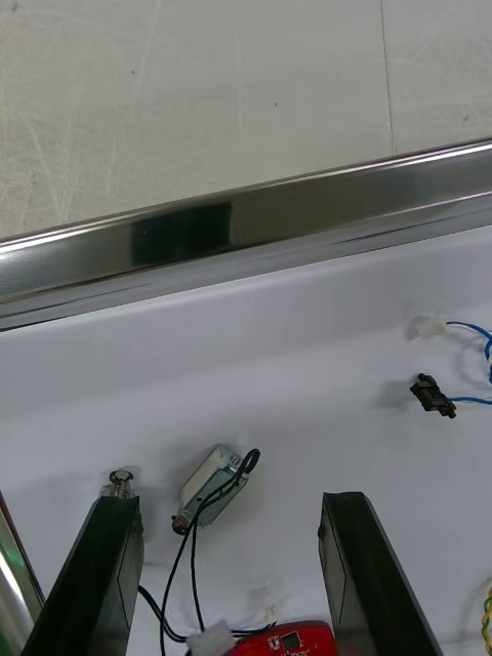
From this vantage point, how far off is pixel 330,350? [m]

Approximately 0.122 m

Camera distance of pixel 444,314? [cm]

Approximately 12.4 cm

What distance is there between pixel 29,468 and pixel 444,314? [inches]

Approximately 5.3 in

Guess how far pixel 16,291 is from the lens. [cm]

Approximately 7.8 cm

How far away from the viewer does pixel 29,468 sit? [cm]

Approximately 11.7 cm

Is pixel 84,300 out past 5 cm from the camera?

Yes

